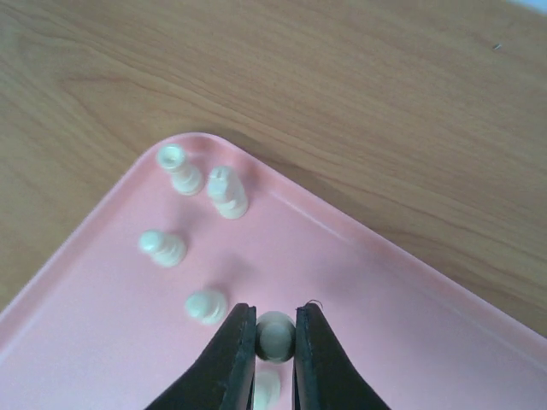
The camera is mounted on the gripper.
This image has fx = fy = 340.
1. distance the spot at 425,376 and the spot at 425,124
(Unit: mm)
131mm
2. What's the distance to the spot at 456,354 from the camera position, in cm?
14.7cm
